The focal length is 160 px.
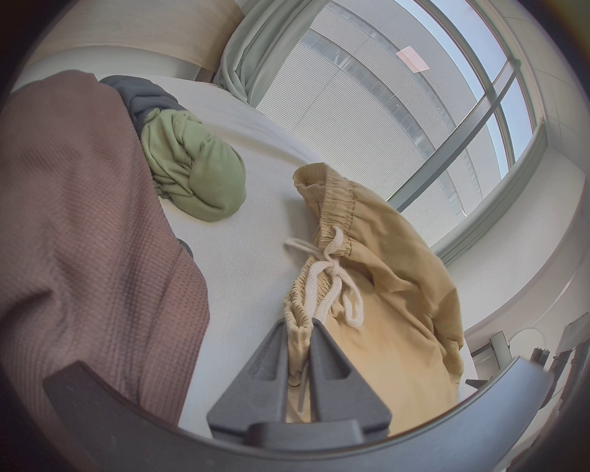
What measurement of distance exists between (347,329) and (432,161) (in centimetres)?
152.9

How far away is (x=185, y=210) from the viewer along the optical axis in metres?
0.110

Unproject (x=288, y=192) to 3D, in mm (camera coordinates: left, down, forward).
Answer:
(10, -65, 232)

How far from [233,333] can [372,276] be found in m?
0.137

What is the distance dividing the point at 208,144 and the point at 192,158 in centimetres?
1.9

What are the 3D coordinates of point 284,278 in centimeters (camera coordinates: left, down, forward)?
(0.8, 3.5, 12.7)

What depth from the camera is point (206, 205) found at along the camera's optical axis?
0.116 metres

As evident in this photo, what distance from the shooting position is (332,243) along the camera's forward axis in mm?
129

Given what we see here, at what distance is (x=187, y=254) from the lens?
0.278 feet

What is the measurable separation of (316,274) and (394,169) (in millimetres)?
1227

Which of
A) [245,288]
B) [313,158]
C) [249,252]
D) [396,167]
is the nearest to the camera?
[245,288]

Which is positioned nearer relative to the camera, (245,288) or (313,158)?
(245,288)

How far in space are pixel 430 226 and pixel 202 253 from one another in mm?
1584

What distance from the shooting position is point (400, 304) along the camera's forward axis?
150 millimetres

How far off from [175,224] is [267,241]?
0.077 meters

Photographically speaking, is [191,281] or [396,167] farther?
[396,167]

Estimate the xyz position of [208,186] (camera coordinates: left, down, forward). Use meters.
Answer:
(0.067, -0.039, 0.112)

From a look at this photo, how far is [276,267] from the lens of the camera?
0.424 ft

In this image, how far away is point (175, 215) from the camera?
10.4 cm

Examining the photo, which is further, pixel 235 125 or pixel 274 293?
pixel 235 125

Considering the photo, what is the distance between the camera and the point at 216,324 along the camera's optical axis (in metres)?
0.078

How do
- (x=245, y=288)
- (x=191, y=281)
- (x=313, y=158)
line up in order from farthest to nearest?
(x=313, y=158)
(x=245, y=288)
(x=191, y=281)

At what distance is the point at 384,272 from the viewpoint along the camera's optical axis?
13.4 cm
